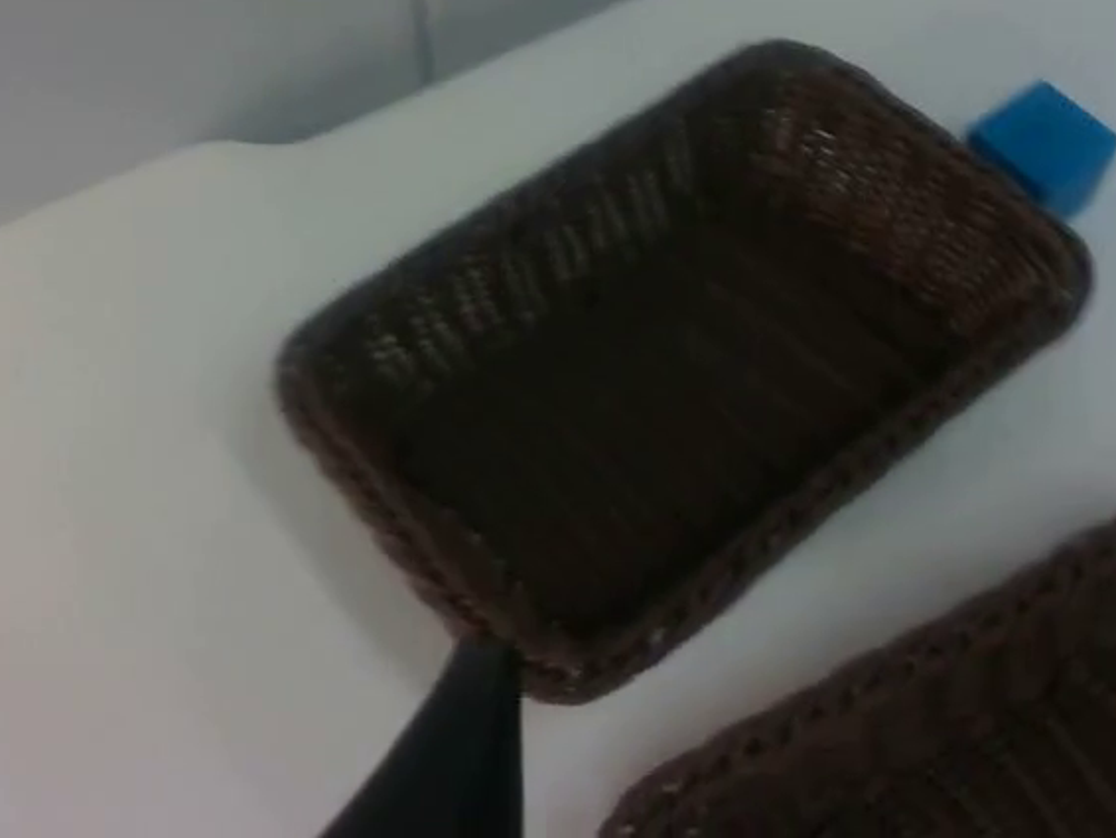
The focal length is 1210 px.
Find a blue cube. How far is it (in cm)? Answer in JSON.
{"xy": [1044, 140], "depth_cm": 54.3}
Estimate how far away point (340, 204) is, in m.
0.591
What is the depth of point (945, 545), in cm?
49.2
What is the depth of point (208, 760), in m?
0.448
